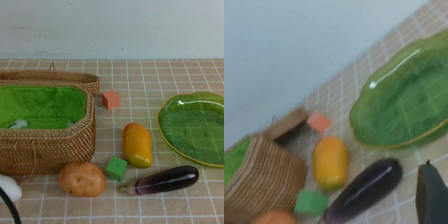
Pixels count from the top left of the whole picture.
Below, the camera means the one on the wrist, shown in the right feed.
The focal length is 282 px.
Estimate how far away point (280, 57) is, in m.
0.789
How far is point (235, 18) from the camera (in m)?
0.699
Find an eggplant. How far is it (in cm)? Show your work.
Pixel: (365, 187)
Endpoints: (351, 181), (372, 205)
Span in the image = √((372 - 351)² + (205 - 181)²) = 32 px
True span ≈ 4.2 cm
Depth = focal length × true span / span in the image = 282 × 4.2 / 32 = 37.0 cm
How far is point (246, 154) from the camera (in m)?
0.465
